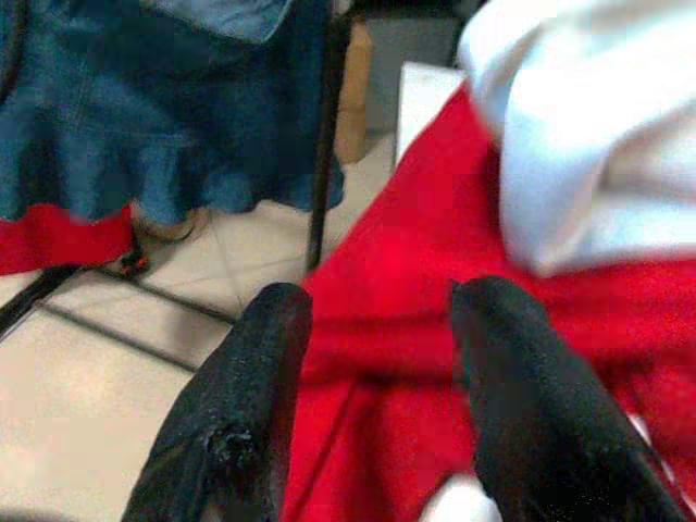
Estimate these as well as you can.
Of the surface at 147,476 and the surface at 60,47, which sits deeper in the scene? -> It would be the surface at 60,47.
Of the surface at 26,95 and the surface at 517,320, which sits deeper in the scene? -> It would be the surface at 26,95.
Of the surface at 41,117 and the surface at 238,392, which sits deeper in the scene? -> It would be the surface at 41,117.
